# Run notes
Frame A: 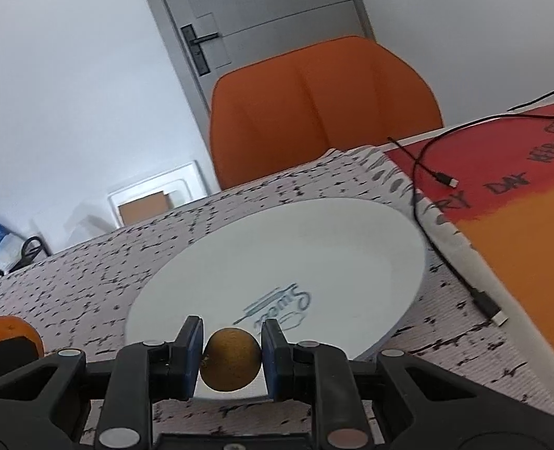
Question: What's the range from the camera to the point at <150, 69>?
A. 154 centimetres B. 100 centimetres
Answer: A.

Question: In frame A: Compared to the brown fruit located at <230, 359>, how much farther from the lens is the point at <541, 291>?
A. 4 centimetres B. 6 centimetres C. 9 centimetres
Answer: C.

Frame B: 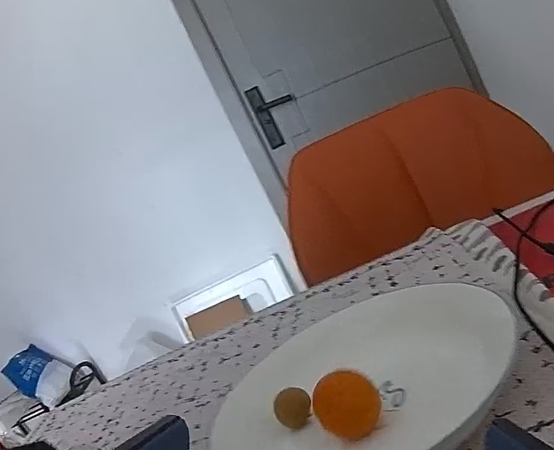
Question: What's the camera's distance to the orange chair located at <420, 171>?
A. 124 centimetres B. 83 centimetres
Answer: B.

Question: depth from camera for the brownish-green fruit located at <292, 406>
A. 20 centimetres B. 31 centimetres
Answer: B.

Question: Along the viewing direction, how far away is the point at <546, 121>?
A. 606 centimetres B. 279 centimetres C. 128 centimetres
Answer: C.

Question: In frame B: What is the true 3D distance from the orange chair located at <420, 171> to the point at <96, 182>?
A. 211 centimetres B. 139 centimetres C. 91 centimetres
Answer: B.

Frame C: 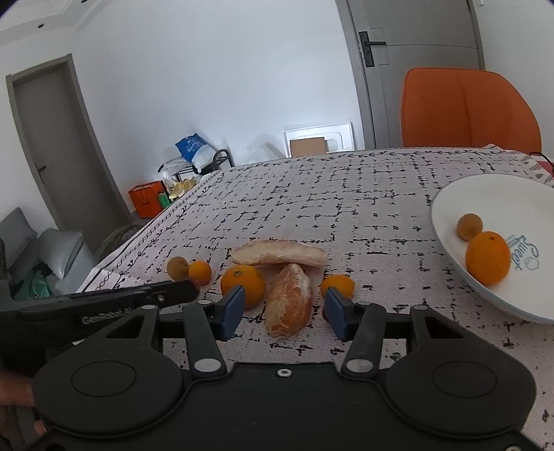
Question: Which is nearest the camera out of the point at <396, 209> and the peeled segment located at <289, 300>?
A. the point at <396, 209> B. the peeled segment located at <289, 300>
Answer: B.

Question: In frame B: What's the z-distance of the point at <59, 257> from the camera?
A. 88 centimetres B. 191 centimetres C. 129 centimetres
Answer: B.

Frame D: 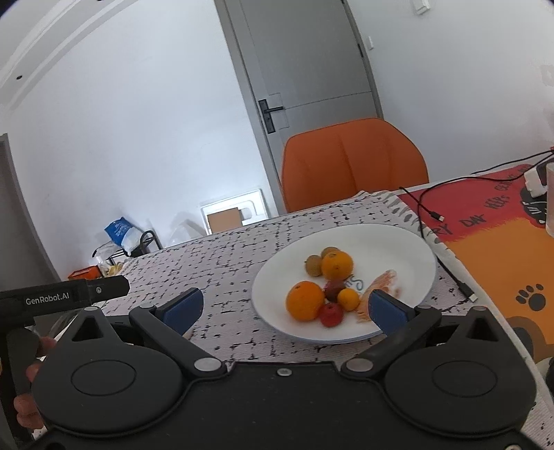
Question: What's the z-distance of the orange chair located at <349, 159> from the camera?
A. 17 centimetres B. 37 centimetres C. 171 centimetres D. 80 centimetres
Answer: D.

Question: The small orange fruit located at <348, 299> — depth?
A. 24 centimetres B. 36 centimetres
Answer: A.

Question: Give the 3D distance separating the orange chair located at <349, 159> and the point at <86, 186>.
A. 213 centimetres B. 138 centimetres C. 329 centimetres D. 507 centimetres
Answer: A.

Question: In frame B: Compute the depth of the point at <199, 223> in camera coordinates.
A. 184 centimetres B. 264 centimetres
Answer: A.

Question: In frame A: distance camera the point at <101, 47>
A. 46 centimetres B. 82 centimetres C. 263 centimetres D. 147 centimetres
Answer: D.

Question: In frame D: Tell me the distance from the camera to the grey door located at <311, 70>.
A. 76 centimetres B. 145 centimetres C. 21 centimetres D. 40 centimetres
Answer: B.

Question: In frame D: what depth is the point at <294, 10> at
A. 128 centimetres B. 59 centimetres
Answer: A.

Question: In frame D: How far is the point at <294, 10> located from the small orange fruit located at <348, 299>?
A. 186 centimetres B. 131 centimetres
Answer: A.

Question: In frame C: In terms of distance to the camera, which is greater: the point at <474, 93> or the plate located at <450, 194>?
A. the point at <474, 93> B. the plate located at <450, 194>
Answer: A.

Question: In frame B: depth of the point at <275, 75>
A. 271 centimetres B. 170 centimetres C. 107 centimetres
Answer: B.

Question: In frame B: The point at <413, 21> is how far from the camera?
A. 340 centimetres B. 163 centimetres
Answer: B.

